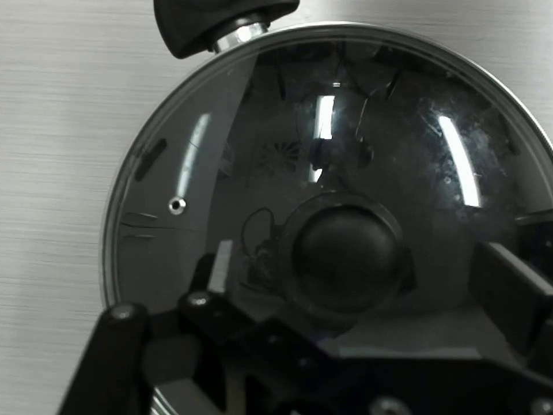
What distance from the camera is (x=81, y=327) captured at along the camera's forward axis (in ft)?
1.11

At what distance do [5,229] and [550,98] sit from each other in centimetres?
44.8

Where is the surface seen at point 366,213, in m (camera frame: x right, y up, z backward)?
(0.037, -0.002, -0.174)

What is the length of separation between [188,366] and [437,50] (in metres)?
0.19

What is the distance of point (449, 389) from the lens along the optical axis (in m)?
0.09

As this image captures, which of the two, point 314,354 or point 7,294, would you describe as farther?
point 7,294

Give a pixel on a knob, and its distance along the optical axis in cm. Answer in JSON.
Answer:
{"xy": [348, 256], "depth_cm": 17.4}

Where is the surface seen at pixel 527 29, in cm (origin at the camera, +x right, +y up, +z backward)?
(19.7, 14.0, -33.3)

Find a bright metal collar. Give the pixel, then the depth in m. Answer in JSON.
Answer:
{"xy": [241, 36], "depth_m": 0.239}

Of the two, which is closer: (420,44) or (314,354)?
(314,354)

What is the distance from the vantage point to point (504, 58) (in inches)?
13.11

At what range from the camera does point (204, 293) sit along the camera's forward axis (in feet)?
0.38

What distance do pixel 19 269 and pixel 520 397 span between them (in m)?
0.37

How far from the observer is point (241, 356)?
0.09m

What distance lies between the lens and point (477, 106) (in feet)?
0.70

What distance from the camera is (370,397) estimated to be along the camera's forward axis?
0.07 m

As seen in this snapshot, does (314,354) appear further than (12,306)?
No

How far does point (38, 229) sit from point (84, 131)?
0.292 ft

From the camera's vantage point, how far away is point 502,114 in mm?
211
